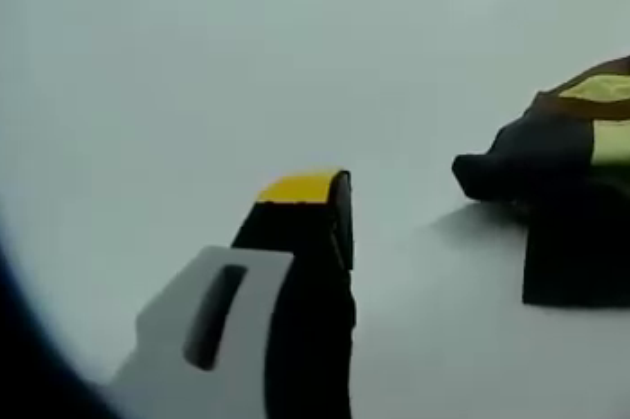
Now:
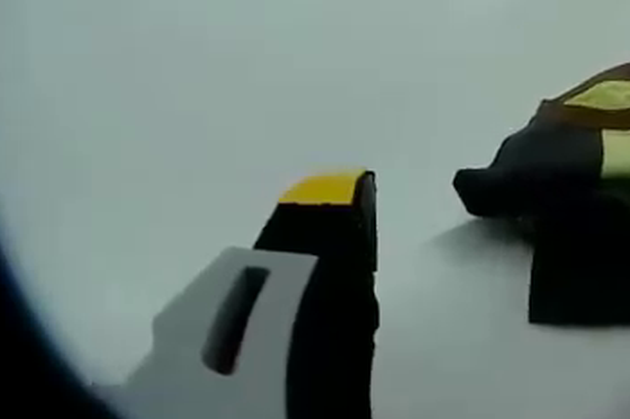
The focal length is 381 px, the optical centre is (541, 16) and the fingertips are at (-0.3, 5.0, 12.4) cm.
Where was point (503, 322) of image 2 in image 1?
[496, 303]
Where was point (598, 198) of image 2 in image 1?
[590, 185]
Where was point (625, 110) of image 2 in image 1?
[616, 102]
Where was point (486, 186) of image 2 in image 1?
[483, 171]
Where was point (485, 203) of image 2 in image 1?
[482, 188]
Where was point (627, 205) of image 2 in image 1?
[619, 192]
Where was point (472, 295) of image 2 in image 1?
[467, 277]
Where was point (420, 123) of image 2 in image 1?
[419, 115]
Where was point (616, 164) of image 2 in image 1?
[607, 152]
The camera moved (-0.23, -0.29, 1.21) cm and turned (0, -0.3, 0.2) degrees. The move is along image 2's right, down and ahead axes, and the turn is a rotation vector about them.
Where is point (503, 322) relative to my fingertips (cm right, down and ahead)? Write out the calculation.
Same point in image 1: (496, 303)
Lens distortion: too large to triangulate
Estimated depth ~ 14.1 cm
Right of the camera ~ -1.9 cm
Down from the camera ~ 15.1 cm
From the fingertips = (right, down, depth) - fingertips = (-1.9, 15.1, 14.1) - (-0.3, 5.0, 12.4) = (-1.6, 10.1, 1.7) cm
Would the fingertips close on that exact spot? no
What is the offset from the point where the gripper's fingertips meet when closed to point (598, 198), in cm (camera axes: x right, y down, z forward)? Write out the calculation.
Same point in image 1: (590, 185)
Lens distortion: too large to triangulate
Estimated depth ~ 17.7 cm
Right of the camera ~ 2.9 cm
Down from the camera ~ 9.3 cm
From the fingertips = (right, down, depth) - fingertips = (2.9, 9.3, 17.7) - (-0.3, 5.0, 12.4) = (3.2, 4.3, 5.3) cm
Would the fingertips close on that exact spot? no
